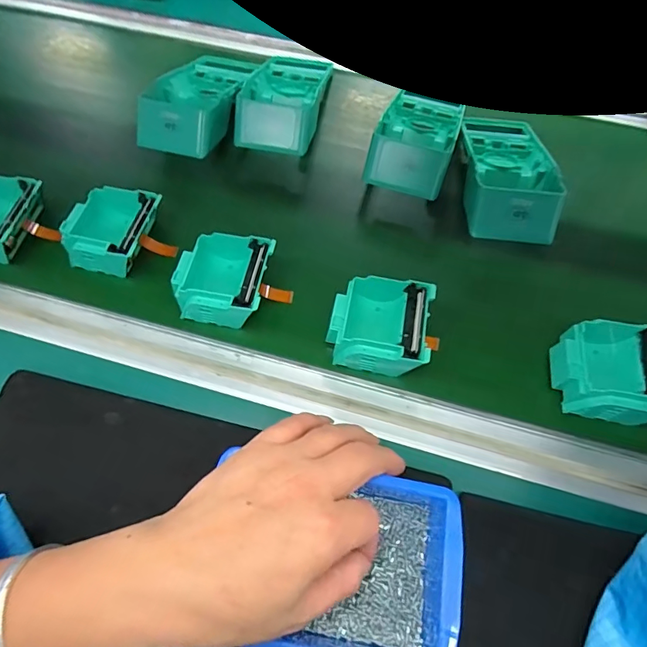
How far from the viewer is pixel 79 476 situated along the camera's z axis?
315 millimetres

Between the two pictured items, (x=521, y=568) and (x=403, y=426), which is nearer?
(x=521, y=568)

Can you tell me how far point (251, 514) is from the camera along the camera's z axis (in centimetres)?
21.8

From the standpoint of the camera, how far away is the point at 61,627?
0.196 meters

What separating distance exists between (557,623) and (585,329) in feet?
0.687

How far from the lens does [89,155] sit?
33.24 inches

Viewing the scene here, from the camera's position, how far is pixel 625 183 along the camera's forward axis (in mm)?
607

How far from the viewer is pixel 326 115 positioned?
0.531 metres

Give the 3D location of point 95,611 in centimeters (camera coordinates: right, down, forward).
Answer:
(-10.2, 13.0, 19.8)

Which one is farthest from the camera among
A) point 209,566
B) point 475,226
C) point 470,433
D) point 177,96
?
point 177,96

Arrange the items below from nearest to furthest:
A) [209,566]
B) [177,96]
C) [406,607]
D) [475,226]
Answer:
[209,566]
[406,607]
[475,226]
[177,96]

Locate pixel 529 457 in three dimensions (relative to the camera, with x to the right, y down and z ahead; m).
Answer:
(0.151, 0.099, 0.323)

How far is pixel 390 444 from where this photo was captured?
13.03 inches

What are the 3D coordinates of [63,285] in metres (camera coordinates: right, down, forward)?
(-0.281, -0.041, 0.475)

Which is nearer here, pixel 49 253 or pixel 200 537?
pixel 200 537

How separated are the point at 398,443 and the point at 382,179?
0.860ft

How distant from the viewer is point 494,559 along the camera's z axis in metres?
0.292

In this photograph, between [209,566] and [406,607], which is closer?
[209,566]

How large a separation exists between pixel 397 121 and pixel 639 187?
1.195 ft

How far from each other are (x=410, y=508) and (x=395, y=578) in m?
0.042

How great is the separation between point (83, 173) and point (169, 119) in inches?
20.14

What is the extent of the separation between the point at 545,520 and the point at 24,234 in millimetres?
500

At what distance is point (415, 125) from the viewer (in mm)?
492
